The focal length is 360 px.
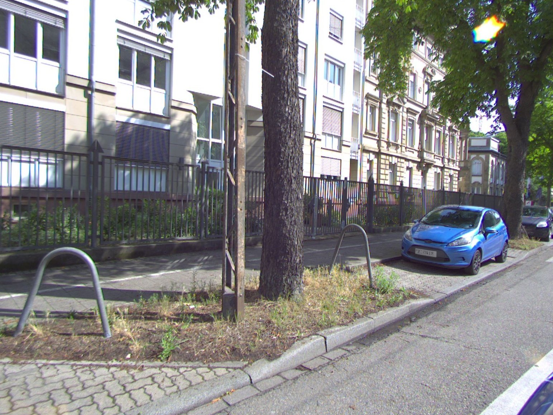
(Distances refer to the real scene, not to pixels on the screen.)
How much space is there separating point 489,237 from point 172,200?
291 inches

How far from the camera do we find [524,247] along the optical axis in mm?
11714

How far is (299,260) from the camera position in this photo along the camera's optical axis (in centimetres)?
772

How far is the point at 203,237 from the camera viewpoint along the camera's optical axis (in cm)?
871

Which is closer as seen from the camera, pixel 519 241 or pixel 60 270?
pixel 60 270

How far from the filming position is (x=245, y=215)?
12.7ft

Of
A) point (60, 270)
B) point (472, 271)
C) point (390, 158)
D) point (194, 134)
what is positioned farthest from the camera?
point (390, 158)

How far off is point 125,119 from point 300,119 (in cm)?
1032

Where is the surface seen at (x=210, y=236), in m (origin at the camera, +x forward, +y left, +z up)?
(8.79, 1.65, -0.69)

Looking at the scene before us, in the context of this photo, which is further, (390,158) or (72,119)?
(390,158)

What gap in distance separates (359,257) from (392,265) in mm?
766

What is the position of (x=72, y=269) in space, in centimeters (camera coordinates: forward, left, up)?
(612, 355, -103)

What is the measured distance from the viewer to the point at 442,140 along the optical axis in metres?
34.2

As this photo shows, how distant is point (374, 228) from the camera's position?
1432 cm

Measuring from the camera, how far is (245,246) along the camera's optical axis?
13.0 ft

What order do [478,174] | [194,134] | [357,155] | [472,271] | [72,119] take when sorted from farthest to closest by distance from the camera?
[478,174] > [357,155] > [194,134] > [72,119] > [472,271]

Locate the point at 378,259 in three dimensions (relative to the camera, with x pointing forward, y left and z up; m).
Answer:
(8.42, -2.41, -1.18)

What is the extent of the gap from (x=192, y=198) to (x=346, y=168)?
1196 centimetres

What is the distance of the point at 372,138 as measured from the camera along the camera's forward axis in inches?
996

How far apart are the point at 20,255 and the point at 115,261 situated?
1532 mm

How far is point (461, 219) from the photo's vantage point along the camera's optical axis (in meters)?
10.4

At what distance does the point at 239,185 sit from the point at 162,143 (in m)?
11.3

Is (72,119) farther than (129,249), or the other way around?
(72,119)
